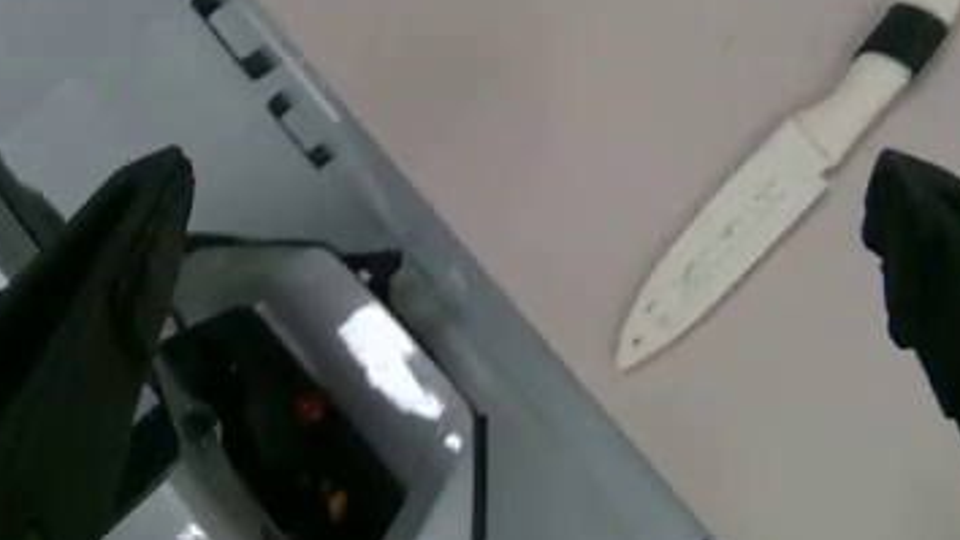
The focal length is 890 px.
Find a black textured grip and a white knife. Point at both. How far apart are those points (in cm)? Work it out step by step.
Black textured grip: pixel (907, 36), depth ≈ 32.3 cm
White knife: pixel (776, 185), depth ≈ 31.8 cm
Difference across the image ≈ 7.4 cm
Depth difference = 32.3 - 31.8 = 0.5 cm
Straight-line distance = √(difference across the image² + depth difference²) = √(7.4² + 0.5²) = 7.4 cm
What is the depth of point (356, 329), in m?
0.923
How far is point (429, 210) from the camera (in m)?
0.339
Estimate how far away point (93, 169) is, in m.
1.182
